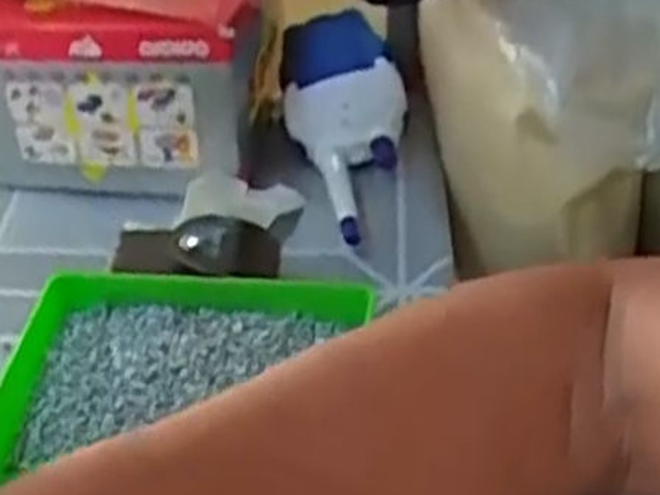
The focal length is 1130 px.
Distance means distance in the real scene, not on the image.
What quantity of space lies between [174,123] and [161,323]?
11.6 centimetres

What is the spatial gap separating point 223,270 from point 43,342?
8.3 cm

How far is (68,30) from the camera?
0.54 metres

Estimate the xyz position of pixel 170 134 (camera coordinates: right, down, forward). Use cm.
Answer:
(-7.9, -5.6, 56.2)

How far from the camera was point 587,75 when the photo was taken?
544 mm

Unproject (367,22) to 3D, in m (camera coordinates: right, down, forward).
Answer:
(0.021, -0.124, 0.631)

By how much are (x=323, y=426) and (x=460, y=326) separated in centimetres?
4.8

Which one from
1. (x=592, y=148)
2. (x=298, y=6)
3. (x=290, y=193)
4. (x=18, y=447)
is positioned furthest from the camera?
(x=298, y=6)

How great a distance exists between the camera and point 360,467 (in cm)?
32.4

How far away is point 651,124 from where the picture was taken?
19.19 inches

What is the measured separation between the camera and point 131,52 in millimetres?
536

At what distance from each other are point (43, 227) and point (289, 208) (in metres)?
0.14

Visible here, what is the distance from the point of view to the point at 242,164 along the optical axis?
57.1cm

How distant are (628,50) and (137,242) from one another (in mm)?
237

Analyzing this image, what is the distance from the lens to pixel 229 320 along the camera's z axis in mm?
488

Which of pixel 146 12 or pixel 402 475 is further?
pixel 146 12

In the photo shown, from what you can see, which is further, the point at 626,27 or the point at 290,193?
the point at 290,193

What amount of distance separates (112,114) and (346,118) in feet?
0.38

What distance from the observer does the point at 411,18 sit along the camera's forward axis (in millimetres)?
609

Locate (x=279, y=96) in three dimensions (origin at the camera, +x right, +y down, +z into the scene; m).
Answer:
(-0.027, -0.080, 0.607)

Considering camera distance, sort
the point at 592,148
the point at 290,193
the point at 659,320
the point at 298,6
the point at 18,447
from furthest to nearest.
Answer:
the point at 298,6, the point at 290,193, the point at 592,148, the point at 18,447, the point at 659,320

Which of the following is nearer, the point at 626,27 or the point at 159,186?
the point at 626,27

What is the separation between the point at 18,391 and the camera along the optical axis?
46.5 cm
